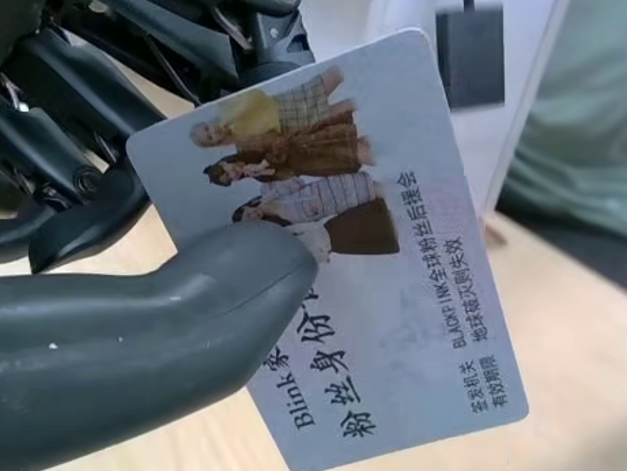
[request] I'm trying to tell which is farther from the camera, pixel 245,417 or pixel 497,40. Use a full sentence.
[reply] Looking at pixel 245,417 and pixel 497,40, the one further back is pixel 497,40.
[request] Which sits in front relative to the camera, pixel 479,56 or pixel 616,213? Use a full sentence.
[reply] For pixel 479,56 versus pixel 616,213, closer to the camera is pixel 479,56.
[request] How far does pixel 540,413 lie from the point of view of this shot? Roughly is fine. Use a full sentence.
[reply] The distance from the camera to pixel 540,413 comes out to 37 centimeters.
[request] Give an estimate of the distance between pixel 479,56 and pixel 616,213. Roughly is fine. Tell me briefly.
[reply] Pixel 479,56 and pixel 616,213 sit about 41 centimeters from each other.
